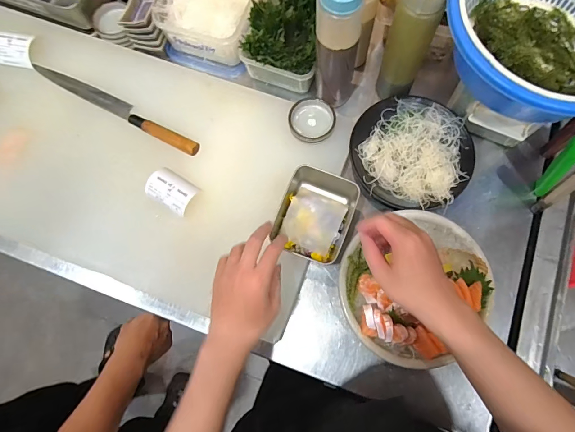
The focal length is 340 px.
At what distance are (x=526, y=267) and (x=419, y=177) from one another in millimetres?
228

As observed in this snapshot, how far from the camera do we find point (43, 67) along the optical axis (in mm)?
669

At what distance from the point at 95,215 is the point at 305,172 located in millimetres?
370

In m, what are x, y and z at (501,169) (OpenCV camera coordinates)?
(0.376, -0.081, 0.579)

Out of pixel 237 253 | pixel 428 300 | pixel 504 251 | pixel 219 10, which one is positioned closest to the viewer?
pixel 428 300

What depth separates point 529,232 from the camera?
1.829 feet

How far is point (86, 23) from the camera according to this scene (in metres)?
0.70

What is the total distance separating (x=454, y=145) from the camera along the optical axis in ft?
1.92

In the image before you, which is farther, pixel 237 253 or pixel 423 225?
pixel 423 225

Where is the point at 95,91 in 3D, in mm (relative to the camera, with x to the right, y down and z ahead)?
(-344, -225, 650)

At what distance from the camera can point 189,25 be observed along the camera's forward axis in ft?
2.08

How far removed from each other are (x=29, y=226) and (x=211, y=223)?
11.42 inches

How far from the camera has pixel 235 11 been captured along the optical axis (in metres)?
0.63

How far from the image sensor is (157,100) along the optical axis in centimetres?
63.4

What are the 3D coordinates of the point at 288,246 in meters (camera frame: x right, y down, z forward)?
(0.004, 0.047, 0.530)

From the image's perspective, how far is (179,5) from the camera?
0.65m

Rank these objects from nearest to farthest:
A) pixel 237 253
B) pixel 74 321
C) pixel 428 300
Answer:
pixel 428 300 → pixel 237 253 → pixel 74 321

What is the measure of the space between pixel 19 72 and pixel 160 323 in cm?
52.3

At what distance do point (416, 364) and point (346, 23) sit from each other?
49.3 centimetres

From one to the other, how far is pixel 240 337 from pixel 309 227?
0.20 meters

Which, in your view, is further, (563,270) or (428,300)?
(563,270)

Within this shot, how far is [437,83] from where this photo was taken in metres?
0.65

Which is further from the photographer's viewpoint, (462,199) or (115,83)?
(115,83)
